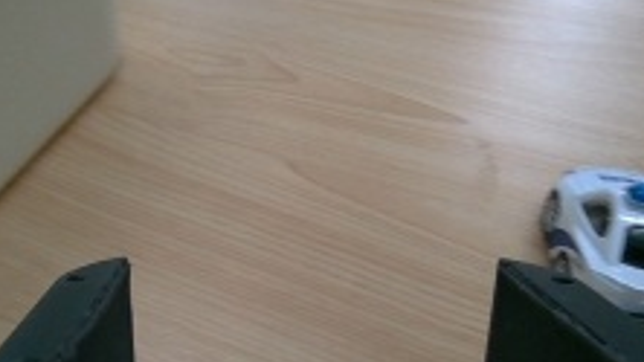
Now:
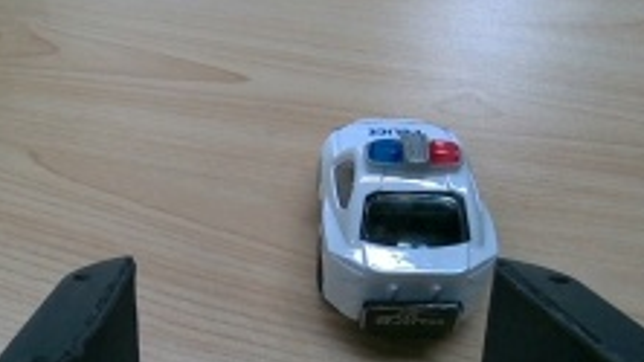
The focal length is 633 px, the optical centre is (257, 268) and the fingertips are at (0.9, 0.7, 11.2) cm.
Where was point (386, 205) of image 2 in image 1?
[642, 237]
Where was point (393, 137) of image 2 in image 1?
[633, 184]
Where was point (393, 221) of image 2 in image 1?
out of view
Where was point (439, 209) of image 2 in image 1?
out of view
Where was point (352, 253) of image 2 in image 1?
[612, 272]
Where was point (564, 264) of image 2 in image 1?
out of view
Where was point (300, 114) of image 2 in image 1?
[516, 156]
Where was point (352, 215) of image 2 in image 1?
[612, 243]
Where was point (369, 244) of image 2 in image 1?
[627, 267]
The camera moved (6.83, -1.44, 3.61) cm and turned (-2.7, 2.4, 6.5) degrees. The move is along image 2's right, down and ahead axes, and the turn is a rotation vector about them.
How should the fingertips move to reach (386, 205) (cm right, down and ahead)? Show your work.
In image 1: (642, 237)
Lens distortion: small
Without the rotation = (642, 237) rotated by (2.7, -2.4, -6.5) degrees = (601, 167)
Shift in x = 601 − 386 = 215 px
Pixels from centre = 601 − 257 = 344 px
Depth = (focal length × move right − pixels from centre × move ahead) ÷ shift = (633 × 6.83 − 344 × 3.61) ÷ 215 = (4323.39 − 1241.84) ÷ 215 = 3081.55 ÷ 215 = 14.3 cm
Right of the camera = (x − centre x) × depth ÷ focal length = (386 − 257) × 14.3 ÷ 633 = 2.9 cm
Down from the camera = (y − centre y) × depth ÷ focal length = (205 − 268) × 14.3 ÷ 633 = -1.4 cm
Offset = (right, down, depth) − fingertips = (2.9, -1.4, 14.3) − (0.9, 0.7, 11.2) = (2.0, -2.1, 3.1) cm
Between the fingers? no
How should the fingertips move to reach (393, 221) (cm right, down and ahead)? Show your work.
In image 1: out of view, so can't triangulate
Depth ≈ 14.2 cm
Right of the camera = (x − centre x) × depth ÷ focal length = (393 − 257) × 14.2 ÷ 633 = 3.1 cm
Down from the camera = (y − centre y) × depth ÷ focal length = (221 − 268) × 14.2 ÷ 633 = -1.1 cm
Offset = (right, down, depth) − fingertips = (3.1, -1.1, 14.2) − (0.9, 0.7, 11.2) = (2.2, -1.8, 3.0) cm
Between the fingers? no
